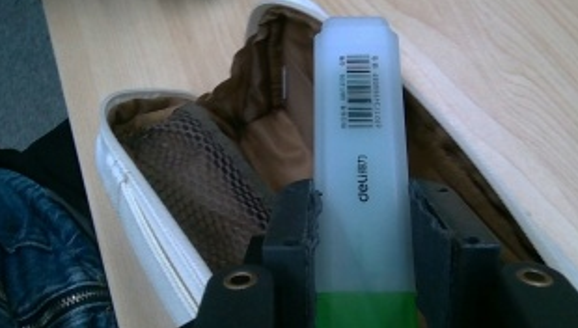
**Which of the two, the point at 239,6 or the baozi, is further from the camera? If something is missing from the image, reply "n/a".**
n/a

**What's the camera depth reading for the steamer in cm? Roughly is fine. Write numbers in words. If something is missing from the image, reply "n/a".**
n/a

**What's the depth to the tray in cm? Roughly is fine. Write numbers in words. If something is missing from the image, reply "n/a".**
n/a

